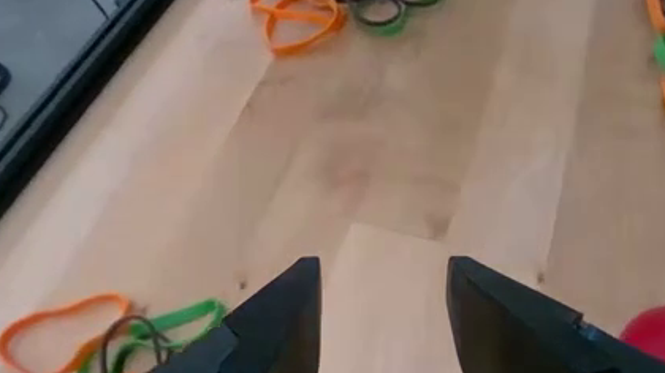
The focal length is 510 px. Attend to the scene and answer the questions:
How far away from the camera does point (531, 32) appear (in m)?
0.313

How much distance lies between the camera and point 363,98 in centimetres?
30.8

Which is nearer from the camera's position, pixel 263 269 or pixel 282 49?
pixel 263 269

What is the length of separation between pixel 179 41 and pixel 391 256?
0.235 meters

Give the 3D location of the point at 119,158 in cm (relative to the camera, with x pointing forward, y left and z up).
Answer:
(31.8, 13.2, 1.7)

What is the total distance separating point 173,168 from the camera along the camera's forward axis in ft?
1.002

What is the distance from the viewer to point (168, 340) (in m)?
0.242

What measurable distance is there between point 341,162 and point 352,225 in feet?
0.135

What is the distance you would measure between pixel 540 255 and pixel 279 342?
19.2 centimetres

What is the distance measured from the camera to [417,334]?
222mm

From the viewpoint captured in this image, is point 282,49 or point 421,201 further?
point 282,49

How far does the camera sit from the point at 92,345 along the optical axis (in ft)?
0.806

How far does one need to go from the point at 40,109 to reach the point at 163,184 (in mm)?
111

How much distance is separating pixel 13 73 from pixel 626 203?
7.096 feet

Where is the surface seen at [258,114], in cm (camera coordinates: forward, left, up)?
(31.7, 4.5, 4.4)

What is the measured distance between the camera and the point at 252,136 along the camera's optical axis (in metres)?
0.308

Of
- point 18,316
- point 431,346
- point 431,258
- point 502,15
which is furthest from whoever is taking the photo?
point 502,15

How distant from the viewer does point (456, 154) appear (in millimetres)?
272

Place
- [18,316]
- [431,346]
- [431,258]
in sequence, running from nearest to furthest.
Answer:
[431,346] → [431,258] → [18,316]

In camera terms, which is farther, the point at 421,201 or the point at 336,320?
the point at 421,201

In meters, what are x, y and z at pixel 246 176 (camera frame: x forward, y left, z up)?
(0.291, 0.049, 0.006)

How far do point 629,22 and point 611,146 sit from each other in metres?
0.095

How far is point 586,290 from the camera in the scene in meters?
0.219
